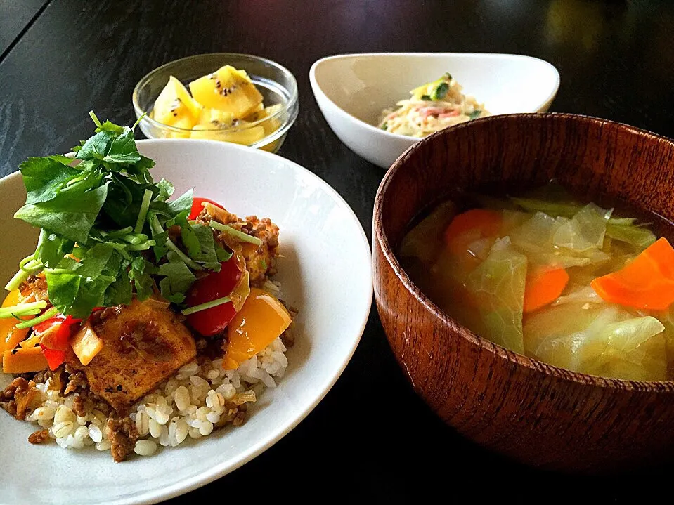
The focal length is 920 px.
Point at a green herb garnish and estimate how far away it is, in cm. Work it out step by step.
Location: (109, 226)
Edges: (20, 167), (193, 281)
Size in the image = √((193 − 20)² + (281 − 167)²) = 207 px
Physical size ≈ 8.0 cm
Depth = focal length × physical size ÷ size in the image = 920 × 8.0 ÷ 207 = 35.6 cm
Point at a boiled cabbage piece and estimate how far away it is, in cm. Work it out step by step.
Location: (598, 340)
Edges: (523, 328), (665, 353)
Size in the image = √((665 − 523)² + (353 − 328)²) = 144 px
Physical size ≈ 5.0 cm
Depth = focal length × physical size ÷ size in the image = 920 × 5.0 ÷ 144 = 31.9 cm
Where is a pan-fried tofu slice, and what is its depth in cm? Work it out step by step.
Location: (135, 351)
Edges: (91, 389), (177, 317)
Size in the image = √((177 − 91)² + (389 − 317)²) = 112 px
Physical size ≈ 4.3 cm
Depth = focal length × physical size ÷ size in the image = 920 × 4.3 ÷ 112 = 35.3 cm
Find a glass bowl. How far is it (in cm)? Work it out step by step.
Location: (209, 64)
Edges: (134, 93), (296, 97)
Size in the image = √((296 − 134)² + (97 − 93)²) = 162 px
Physical size ≈ 9.2 cm
Depth = focal length × physical size ÷ size in the image = 920 × 9.2 ÷ 162 = 52.2 cm
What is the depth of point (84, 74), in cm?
56.7
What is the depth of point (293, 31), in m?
0.624
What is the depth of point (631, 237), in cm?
35.2
